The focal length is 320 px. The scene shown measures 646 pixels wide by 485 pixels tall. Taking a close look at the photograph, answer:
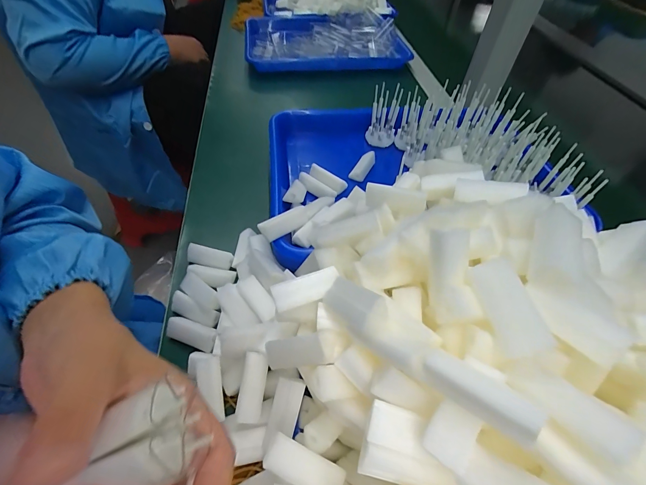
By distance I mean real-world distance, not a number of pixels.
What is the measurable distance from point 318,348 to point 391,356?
0.151 ft

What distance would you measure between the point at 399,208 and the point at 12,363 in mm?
264

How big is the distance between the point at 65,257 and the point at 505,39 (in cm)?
53.1

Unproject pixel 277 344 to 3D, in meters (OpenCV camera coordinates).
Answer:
(-0.028, 0.064, 0.201)

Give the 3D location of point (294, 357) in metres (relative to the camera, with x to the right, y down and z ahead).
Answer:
(-0.017, 0.069, 0.194)

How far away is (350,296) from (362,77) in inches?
22.60

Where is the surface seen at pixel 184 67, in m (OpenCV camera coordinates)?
(-0.351, -0.444, 0.818)

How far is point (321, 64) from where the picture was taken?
64.3cm

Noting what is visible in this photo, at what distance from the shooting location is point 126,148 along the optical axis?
87.3 centimetres

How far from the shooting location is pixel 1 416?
0.588ft

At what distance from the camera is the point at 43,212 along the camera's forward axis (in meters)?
0.280

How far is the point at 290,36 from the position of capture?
0.740 metres

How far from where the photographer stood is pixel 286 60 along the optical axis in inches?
25.19

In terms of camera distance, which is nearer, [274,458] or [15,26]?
[274,458]

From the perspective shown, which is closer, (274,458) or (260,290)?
(274,458)

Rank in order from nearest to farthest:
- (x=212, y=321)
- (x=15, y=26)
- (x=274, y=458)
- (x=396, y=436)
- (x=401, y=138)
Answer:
1. (x=396, y=436)
2. (x=274, y=458)
3. (x=212, y=321)
4. (x=401, y=138)
5. (x=15, y=26)

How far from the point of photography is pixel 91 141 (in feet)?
2.871

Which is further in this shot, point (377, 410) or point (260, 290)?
point (260, 290)

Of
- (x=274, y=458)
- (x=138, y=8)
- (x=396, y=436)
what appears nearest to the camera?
(x=396, y=436)

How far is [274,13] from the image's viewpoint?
83.4cm

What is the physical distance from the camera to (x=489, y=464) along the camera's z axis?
0.426ft

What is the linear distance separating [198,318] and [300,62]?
549 millimetres
